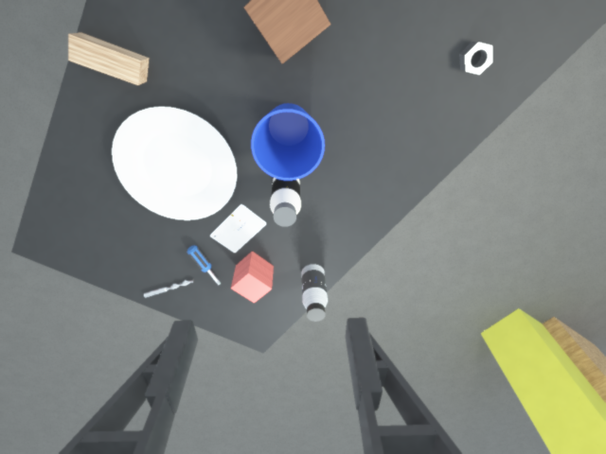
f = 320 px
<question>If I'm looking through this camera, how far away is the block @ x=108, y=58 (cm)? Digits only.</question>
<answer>37.8</answer>
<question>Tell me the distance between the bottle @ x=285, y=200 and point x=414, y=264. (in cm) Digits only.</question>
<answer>128.5</answer>
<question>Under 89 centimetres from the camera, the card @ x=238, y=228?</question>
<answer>yes</answer>
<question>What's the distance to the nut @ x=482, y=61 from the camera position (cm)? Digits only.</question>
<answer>40.7</answer>
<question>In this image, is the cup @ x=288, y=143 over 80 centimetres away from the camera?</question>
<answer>no</answer>
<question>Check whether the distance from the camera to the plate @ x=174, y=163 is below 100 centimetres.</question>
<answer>yes</answer>
